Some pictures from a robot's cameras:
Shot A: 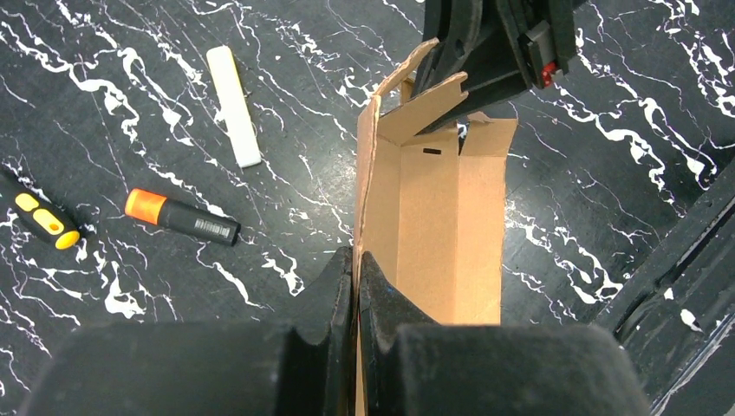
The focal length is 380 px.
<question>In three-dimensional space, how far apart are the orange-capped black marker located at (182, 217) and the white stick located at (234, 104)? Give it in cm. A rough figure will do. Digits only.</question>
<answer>12</answer>
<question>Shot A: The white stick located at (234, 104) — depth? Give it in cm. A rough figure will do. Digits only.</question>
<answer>36</answer>
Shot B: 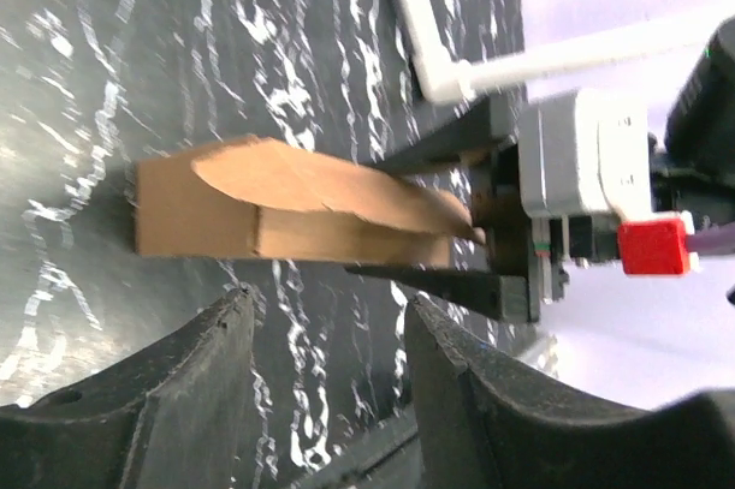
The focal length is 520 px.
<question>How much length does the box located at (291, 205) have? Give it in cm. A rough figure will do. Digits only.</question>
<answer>19</answer>
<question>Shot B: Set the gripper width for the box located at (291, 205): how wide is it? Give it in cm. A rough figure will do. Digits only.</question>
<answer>5</answer>
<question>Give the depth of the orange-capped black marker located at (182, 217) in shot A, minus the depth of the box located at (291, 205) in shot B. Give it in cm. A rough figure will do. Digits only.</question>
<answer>14</answer>
